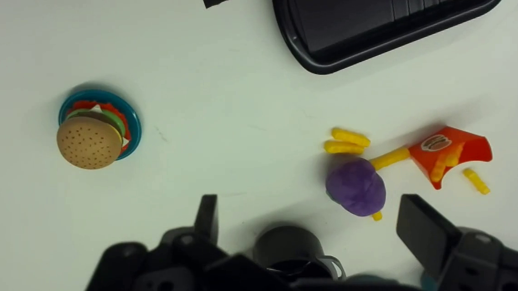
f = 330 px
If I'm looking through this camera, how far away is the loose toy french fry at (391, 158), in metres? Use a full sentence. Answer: Measured from the camera, the loose toy french fry at (391, 158) is 0.467 metres away.
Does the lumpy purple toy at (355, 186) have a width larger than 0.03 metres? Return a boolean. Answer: True
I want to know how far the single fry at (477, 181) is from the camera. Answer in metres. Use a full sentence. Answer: The single fry at (477, 181) is at a depth of 0.496 metres.
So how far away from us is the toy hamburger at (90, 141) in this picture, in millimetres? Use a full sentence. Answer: From the viewpoint of this photo, the toy hamburger at (90, 141) is 369 millimetres away.
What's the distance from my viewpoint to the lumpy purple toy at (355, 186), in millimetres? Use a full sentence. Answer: In this image, the depth of the lumpy purple toy at (355, 186) is roughly 429 millimetres.
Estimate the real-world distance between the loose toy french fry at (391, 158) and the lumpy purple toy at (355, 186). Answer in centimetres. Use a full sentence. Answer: The direct distance between the loose toy french fry at (391, 158) and the lumpy purple toy at (355, 186) works out to 8.2 centimetres.
